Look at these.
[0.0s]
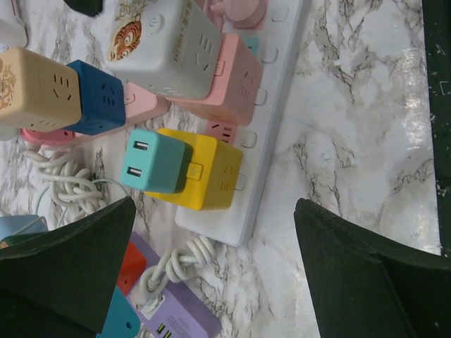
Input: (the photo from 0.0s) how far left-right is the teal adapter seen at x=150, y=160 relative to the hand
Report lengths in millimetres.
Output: Just about 44 mm to the left.
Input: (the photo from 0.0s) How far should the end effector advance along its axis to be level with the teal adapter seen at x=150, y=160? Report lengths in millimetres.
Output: Roughly 39 mm.
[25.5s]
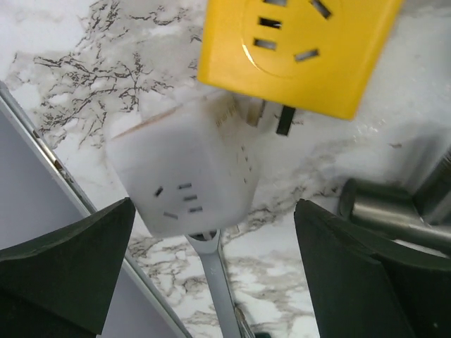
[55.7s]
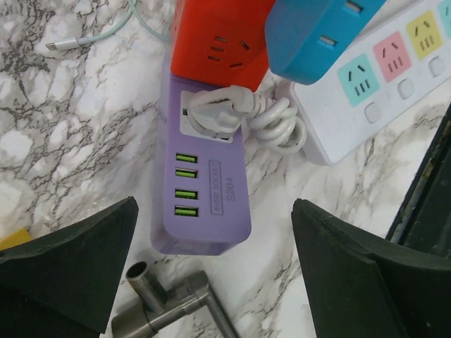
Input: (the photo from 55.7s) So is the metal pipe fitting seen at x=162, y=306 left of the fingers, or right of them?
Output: Left, as far as I can tell.
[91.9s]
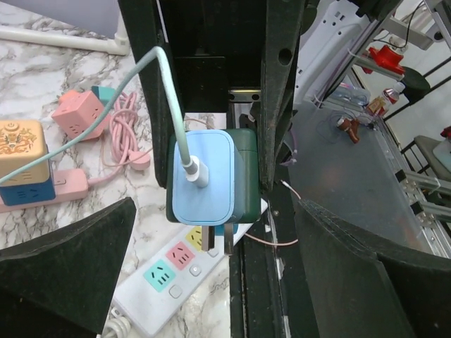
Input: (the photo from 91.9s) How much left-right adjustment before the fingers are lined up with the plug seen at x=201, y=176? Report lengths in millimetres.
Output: I'd say 4 mm to the left.
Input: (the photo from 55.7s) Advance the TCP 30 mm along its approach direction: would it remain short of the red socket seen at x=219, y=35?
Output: Yes.
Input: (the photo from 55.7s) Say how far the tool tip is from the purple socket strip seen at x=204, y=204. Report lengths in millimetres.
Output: Around 8 mm, I'd say.
